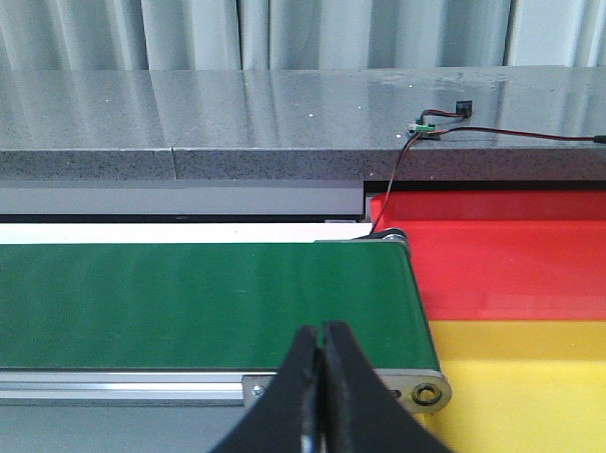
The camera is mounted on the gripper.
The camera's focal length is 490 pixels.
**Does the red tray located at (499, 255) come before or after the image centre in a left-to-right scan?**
After

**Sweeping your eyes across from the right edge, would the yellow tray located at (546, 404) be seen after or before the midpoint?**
Before

